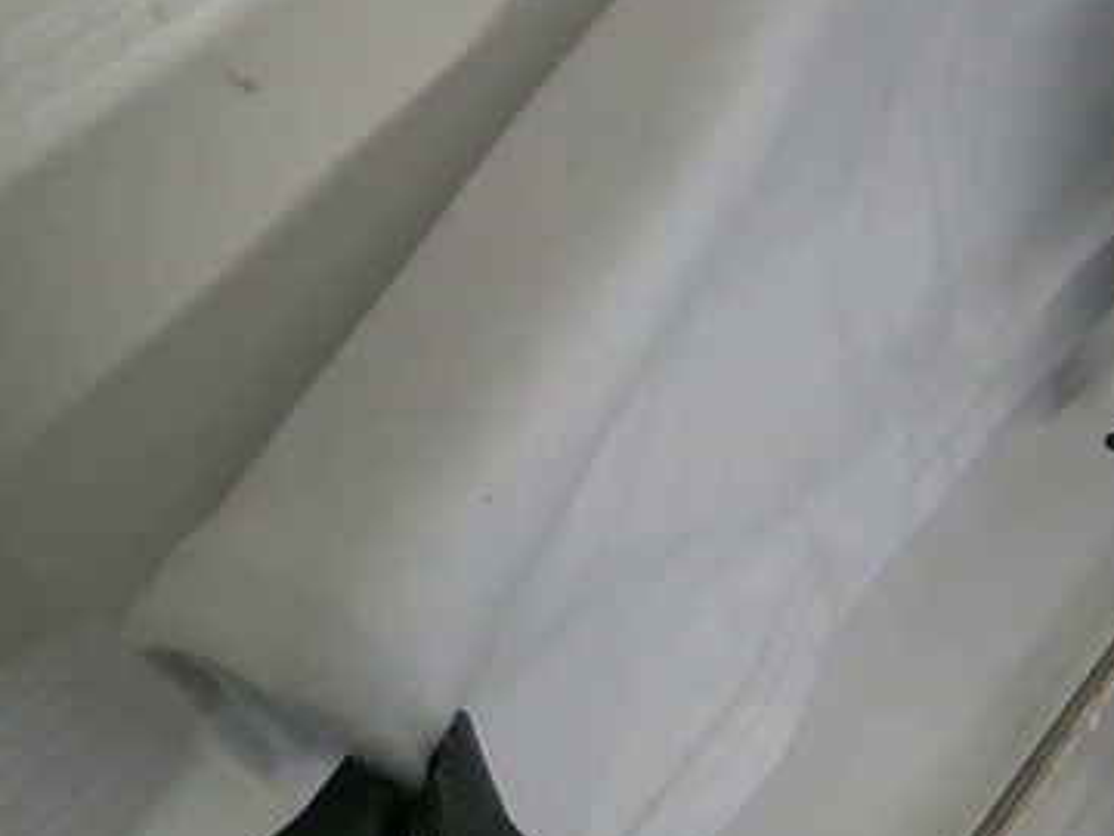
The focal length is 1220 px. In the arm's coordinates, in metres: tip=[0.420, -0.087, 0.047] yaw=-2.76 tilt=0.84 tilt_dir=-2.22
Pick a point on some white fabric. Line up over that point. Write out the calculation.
White fabric: at (747, 286)
Going straight down, the gripper lands at: (254, 625)
Gap right in the picture ≈ 0.103 m
Gap up in the picture ≈ 0.032 m
Picture right, in the arm's axes = (cos(yaw), sin(yaw)) = (cos(-2.76), sin(-2.76)) = (-0.928, -0.372)
Picture up, in the arm's axes = (-sin(yaw), cos(yaw)) = (0.372, -0.928)
Move = gap right · picture right + gap up · picture up = 0.103 · (-0.928, -0.372) + 0.032 · (0.372, -0.928) = (-0.084, -0.068) m
Goal = tip + move = (0.420, -0.087) + (-0.084, -0.068) = (0.336, -0.155) m
Distance to move = √((-0.084)² + (-0.068)²) = 0.108 m
Already lined up (within 0.02 m)? 0.108 ≥ 0.02, so no
